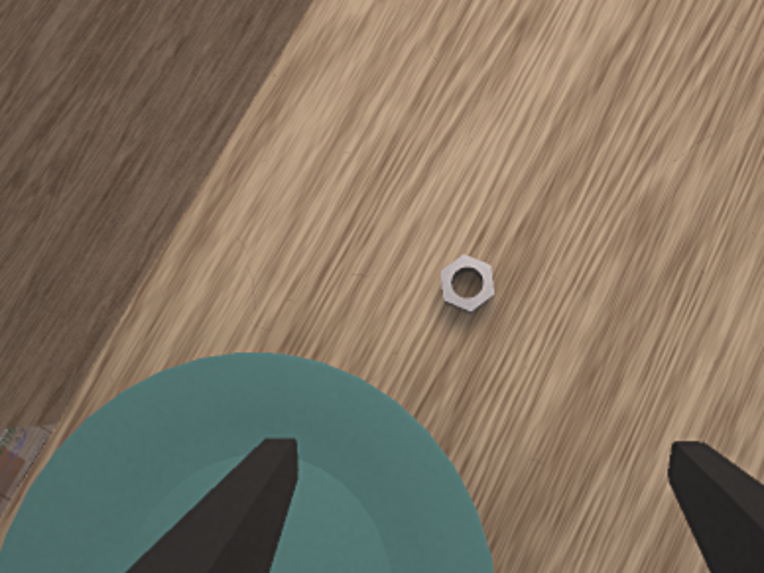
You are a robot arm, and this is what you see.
<question>Please report the left/right offset of the plate at [345, 534] from the gripper. (in metres)</question>
<answer>0.057 left</answer>
<question>After a 0.4 m push forward along its pointing axis, is the end effector still shy of the nut at [479, 272]?</question>
<answer>no</answer>
<question>What distance along the pointing axis separates the jaws from the plate at [345, 534]? (in metres)</question>
<answer>0.121</answer>
<question>I need to center on the spot at [619, 349]. Shift left or right?</question>
<answer>right</answer>
<question>From the wrist camera, does the spot at [648, 260] show up left or right of the gripper?</question>
<answer>right</answer>
<question>wrist view, fingers at the plate at [345, 534], up or down?</question>
<answer>down</answer>
<question>How far in front of the end effector tip, along its axis, is the spot at [648, 260]? (in metres)</question>
<answer>0.176</answer>
<question>please estimate depth for the spot at [619, 349]
(in metres)</question>
<answer>0.288</answer>
